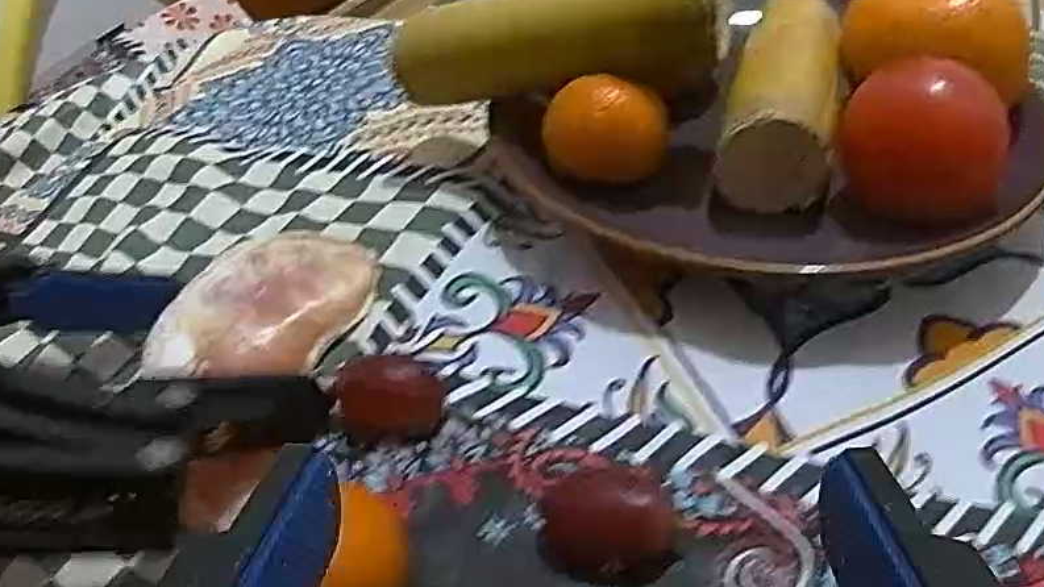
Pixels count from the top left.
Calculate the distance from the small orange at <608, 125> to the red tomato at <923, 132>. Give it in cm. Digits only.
8.8

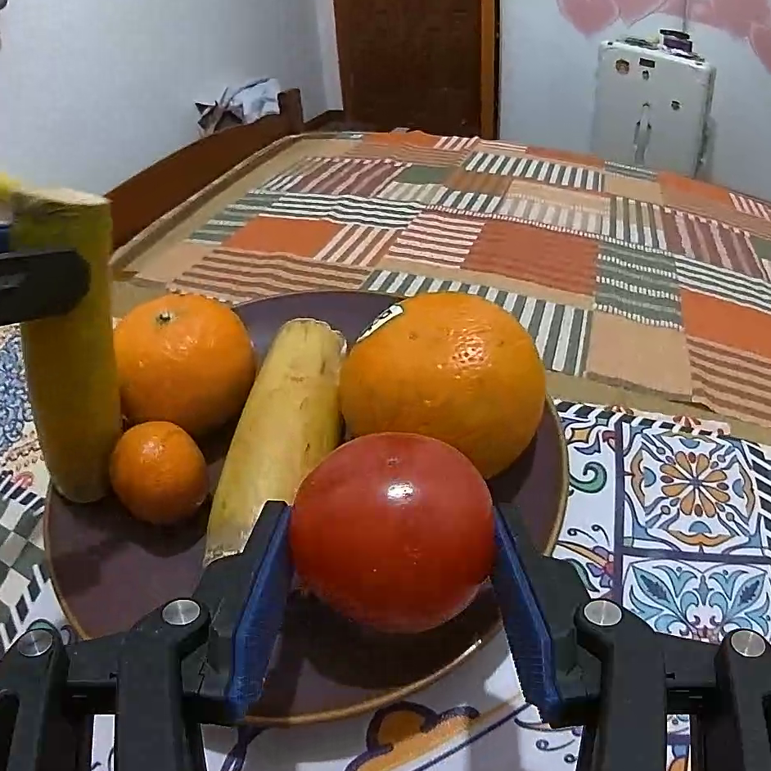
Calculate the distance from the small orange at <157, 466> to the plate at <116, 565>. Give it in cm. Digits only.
4.3

